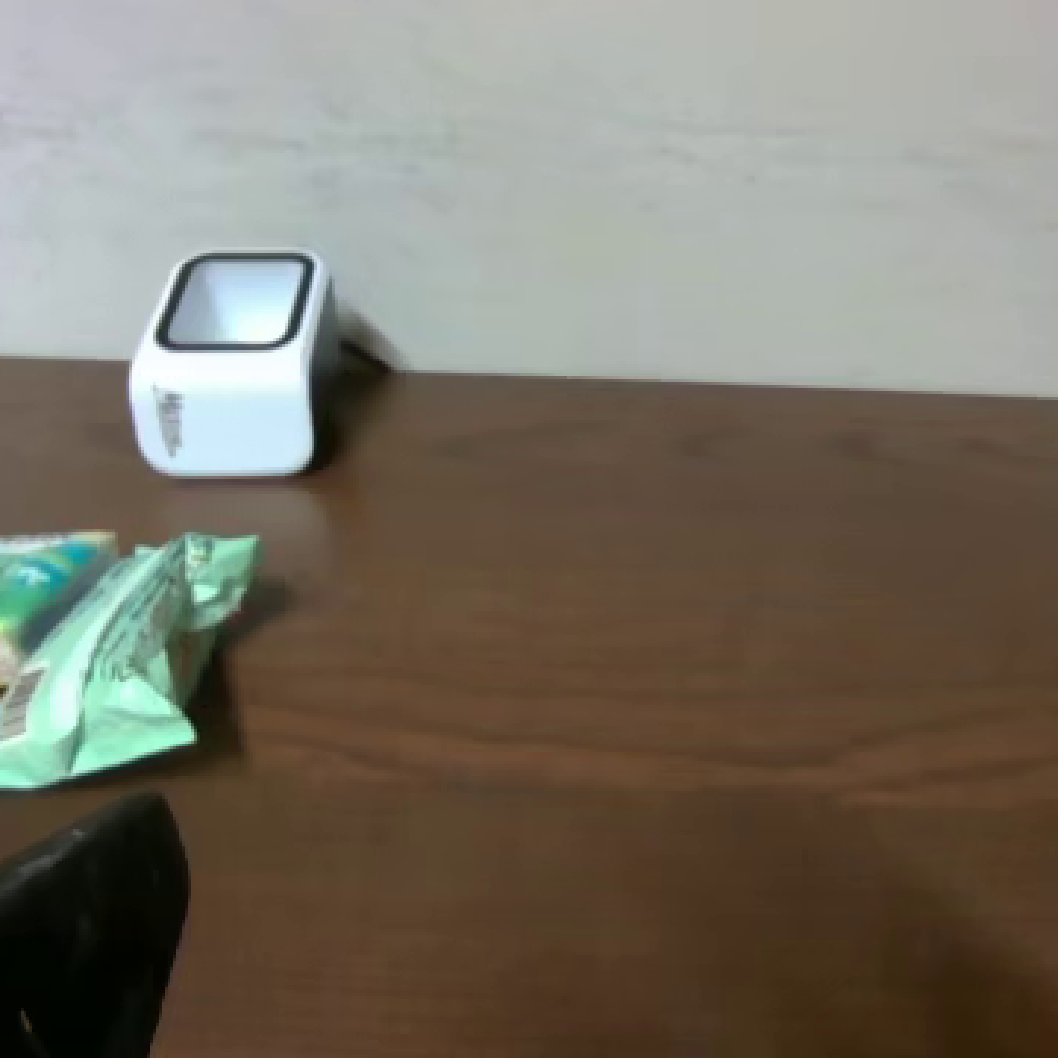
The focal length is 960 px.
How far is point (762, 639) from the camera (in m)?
0.38
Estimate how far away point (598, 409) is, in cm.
56.2
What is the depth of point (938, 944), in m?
0.27
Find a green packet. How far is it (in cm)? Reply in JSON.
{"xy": [89, 709], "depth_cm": 29.8}
